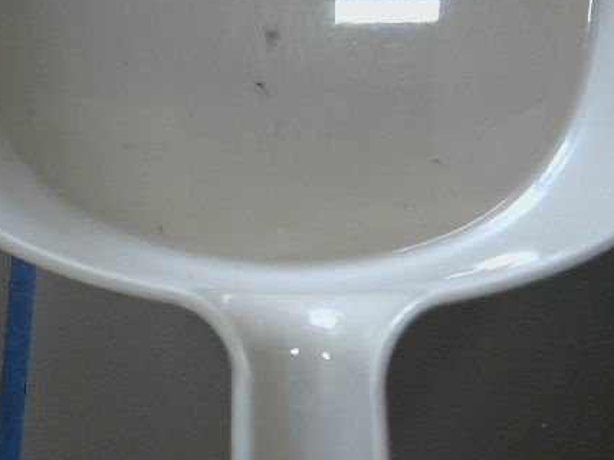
Tell me the distance from the viewpoint to the surface at 515,75. (Unit: centimetres) Number only.
21

Can you tell if the surface at 355,141 is more than 9 cm away from the camera? Write 1 for yes and 0 for no.
1

Tell me the distance from the camera to the surface at 427,127. (Unit: centimetres) Number only.
21

Range to the surface at 452,15 (centimetres)? Number only.
21

